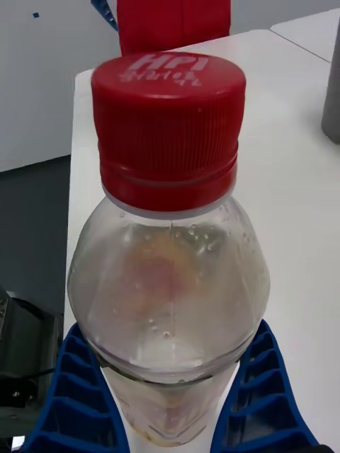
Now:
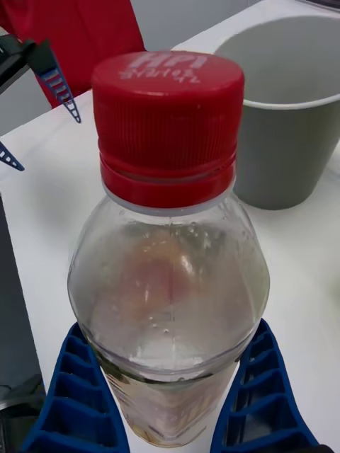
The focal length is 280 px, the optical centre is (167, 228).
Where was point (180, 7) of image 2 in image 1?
[279, 22]
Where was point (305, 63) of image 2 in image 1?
out of view
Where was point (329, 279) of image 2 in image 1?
out of view
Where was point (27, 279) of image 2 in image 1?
[78, 169]
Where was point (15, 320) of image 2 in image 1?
[39, 271]
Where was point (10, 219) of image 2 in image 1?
[77, 125]
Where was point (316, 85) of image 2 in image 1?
out of view
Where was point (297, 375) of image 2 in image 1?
out of view
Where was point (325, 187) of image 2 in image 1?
out of view
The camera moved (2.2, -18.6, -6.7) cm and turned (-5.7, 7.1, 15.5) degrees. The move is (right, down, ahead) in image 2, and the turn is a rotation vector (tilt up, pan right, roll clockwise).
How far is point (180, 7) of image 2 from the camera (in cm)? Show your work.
In image 1: (279, 22)
Lens distortion: too large to triangulate
Estimated depth ≈ 159.2 cm
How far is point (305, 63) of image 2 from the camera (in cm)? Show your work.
In image 1: out of view, so can't triangulate
Estimated depth ≈ 42.5 cm
